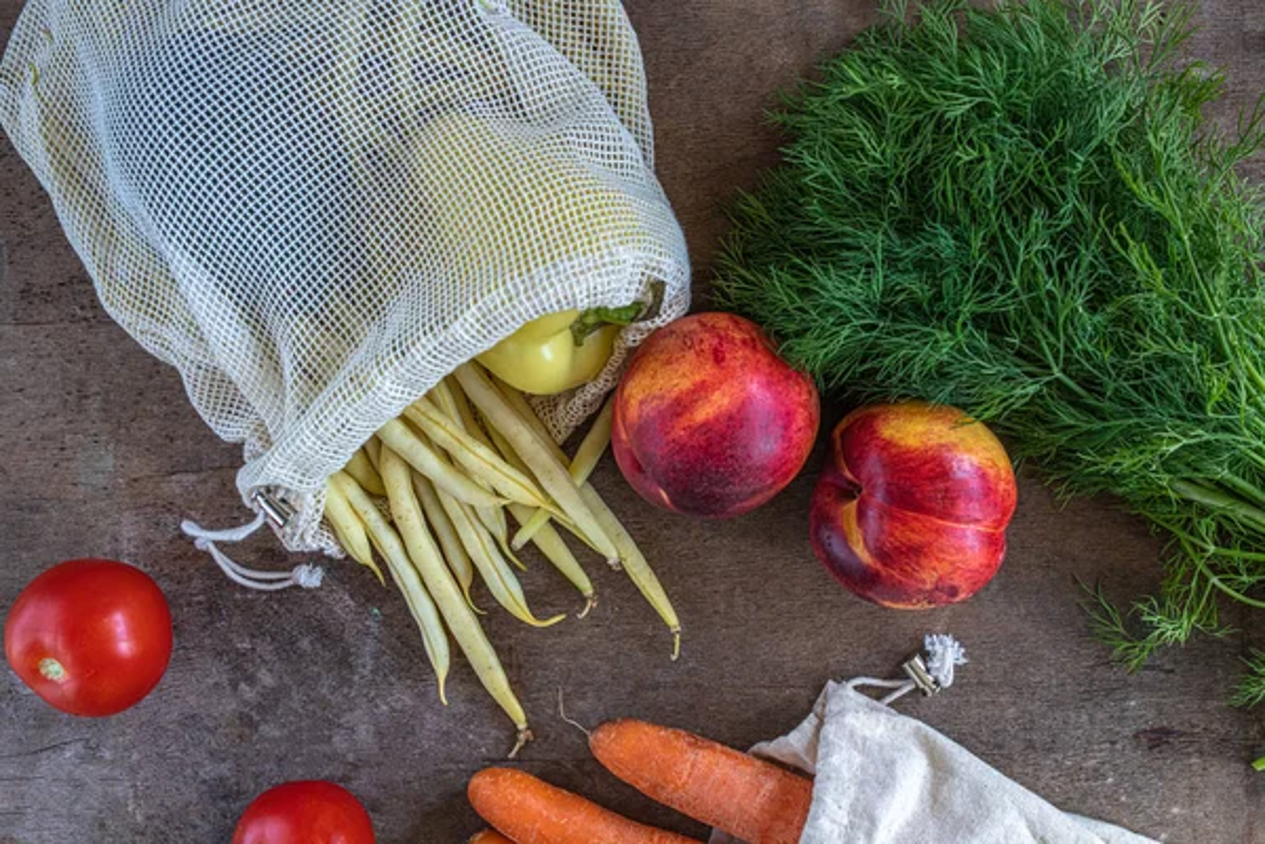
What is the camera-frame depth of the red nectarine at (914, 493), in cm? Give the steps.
Edge pixels: (810, 501), (1018, 500)
Physical span across the line of sight ≈ 6.9 cm
Apparent span = sqrt((1018 - 810)^2 + (501 - 500)^2) = 208 px
Focal length ≈ 1660 px
Depth = focal length * physical span / apparent span = 1660 * 6.9 / 208 = 55.1 cm
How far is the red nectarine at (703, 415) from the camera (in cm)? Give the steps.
Edge pixels: (612, 416), (821, 417)
Physical span across the line of sight ≈ 7.0 cm
Apparent span = sqrt((821 - 612)^2 + (417 - 416)^2) = 209 px
Depth = focal length * physical span / apparent span = 1660 * 7.0 / 209 = 55.6 cm
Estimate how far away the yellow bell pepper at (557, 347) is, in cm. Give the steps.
Edge pixels: (503, 382), (618, 324)
Physical span across the line of sight ≈ 4.4 cm
Apparent span = sqrt((618 - 503)^2 + (382 - 324)^2) = 129 px
Depth = focal length * physical span / apparent span = 1660 * 4.4 / 129 = 56.6 cm
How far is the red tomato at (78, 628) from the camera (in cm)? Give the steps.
Edge pixels: (3, 637), (173, 637)
Physical span across the line of sight ≈ 5.9 cm
Apparent span = 173 - 3 = 170 px
Depth = focal length * physical span / apparent span = 1660 * 5.9 / 170 = 57.6 cm
